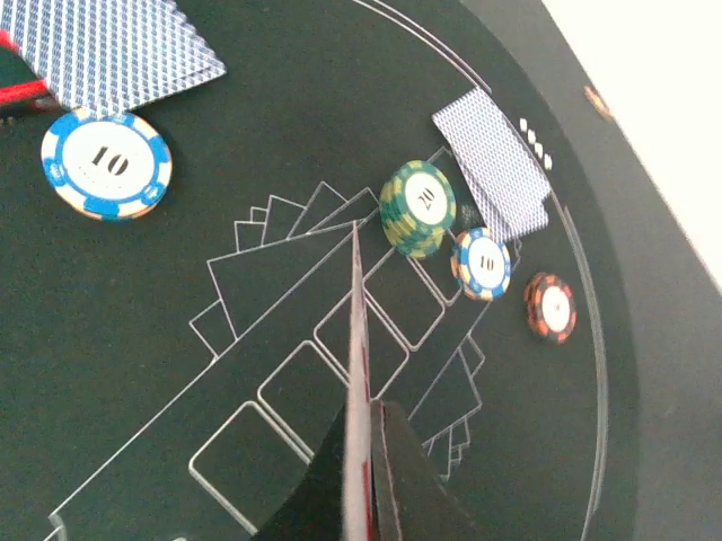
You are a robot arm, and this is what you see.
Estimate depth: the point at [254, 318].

0.18 metres

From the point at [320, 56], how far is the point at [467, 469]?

0.23 metres

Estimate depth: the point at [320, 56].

0.23 metres

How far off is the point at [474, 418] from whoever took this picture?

0.24 metres

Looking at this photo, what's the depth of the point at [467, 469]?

0.23 metres

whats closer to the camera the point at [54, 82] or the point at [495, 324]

The point at [54, 82]

